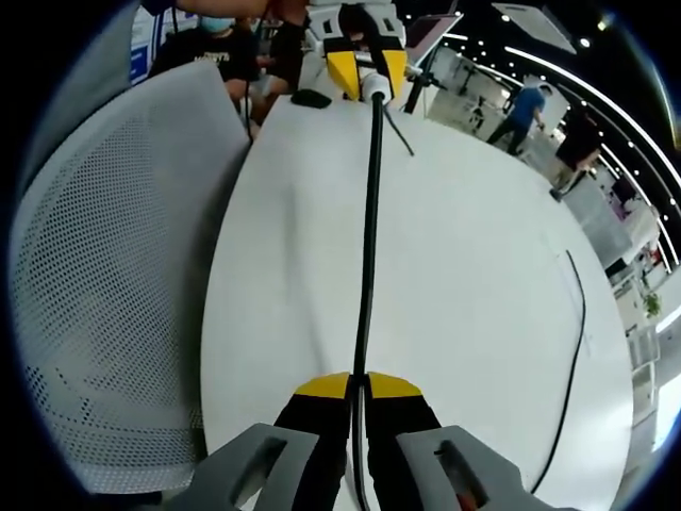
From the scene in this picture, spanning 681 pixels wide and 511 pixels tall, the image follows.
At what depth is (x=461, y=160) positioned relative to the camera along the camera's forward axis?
432mm

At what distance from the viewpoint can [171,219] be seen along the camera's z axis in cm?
16.0

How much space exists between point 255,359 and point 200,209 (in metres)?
0.171

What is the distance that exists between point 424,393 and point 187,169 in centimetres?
31.2

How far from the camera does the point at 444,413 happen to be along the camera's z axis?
14.6cm

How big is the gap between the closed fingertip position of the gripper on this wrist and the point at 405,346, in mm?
65

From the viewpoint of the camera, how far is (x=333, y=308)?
17.9 cm

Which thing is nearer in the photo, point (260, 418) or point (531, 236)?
point (260, 418)

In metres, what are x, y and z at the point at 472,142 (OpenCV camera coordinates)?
(0.395, -0.396, 0.568)

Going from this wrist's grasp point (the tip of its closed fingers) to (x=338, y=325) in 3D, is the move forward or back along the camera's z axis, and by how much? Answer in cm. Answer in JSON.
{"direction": "forward", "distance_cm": 4.7}

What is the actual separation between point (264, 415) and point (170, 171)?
0.230 metres

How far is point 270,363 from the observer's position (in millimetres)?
144

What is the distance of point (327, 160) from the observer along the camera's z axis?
0.296 metres

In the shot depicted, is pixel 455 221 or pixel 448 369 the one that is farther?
pixel 455 221

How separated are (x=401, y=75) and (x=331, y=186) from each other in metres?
0.161

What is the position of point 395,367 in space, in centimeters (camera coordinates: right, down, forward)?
(3.6, 8.1, 16.2)

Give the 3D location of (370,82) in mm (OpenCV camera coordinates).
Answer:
(14, -122, 114)

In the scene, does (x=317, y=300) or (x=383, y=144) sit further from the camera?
(x=383, y=144)

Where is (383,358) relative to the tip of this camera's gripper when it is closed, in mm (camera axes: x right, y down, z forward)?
(22, 11, 39)

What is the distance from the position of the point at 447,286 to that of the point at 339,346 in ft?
0.418

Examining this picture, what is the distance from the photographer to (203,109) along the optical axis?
0.186m

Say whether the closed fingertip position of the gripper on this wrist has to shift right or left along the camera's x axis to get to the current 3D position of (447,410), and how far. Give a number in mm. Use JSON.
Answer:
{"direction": "right", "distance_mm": 77}

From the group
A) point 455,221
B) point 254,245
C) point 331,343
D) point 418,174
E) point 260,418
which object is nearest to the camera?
point 260,418

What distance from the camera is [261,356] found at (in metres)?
0.145

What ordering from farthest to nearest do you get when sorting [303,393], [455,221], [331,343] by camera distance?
[455,221] > [331,343] > [303,393]

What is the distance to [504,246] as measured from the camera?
11.34 inches

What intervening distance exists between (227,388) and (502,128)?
13.117 feet
